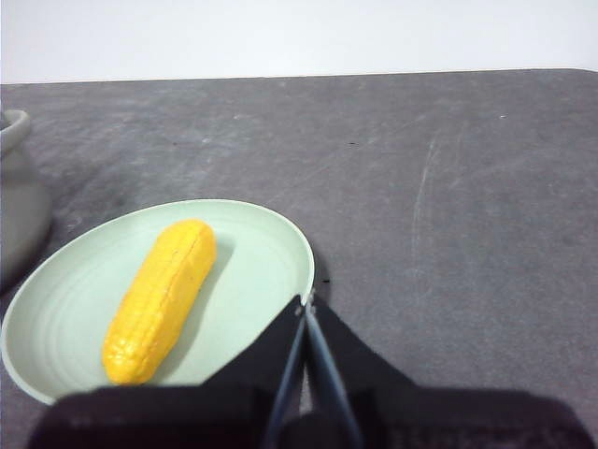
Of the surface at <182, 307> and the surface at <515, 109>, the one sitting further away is the surface at <515, 109>.
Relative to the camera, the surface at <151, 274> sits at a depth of 26.7 cm.
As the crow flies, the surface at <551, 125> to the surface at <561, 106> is 7.3 cm.
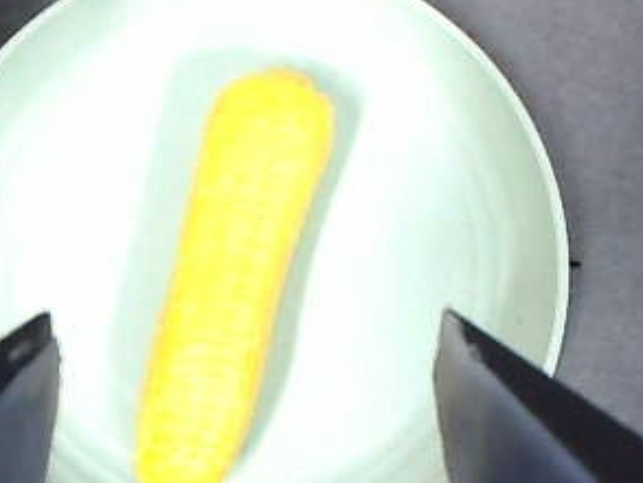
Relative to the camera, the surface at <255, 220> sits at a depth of 29.0 cm.
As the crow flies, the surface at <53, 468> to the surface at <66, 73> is 12.6 cm.
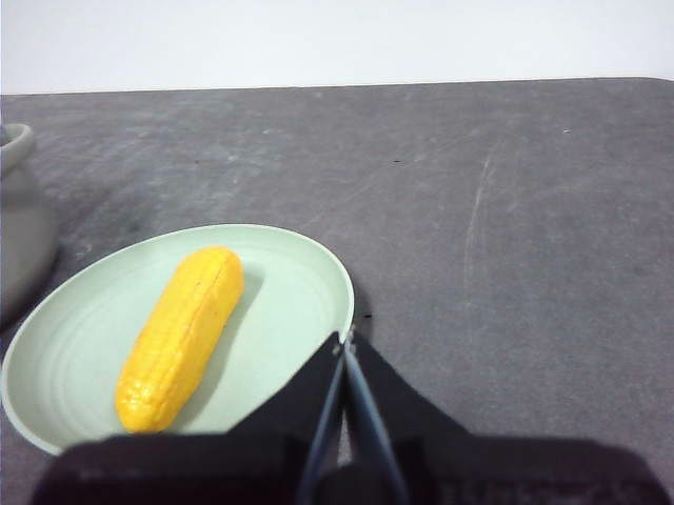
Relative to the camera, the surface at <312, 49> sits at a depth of 74.0 cm.
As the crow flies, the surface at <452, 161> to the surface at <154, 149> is 35.6 cm.
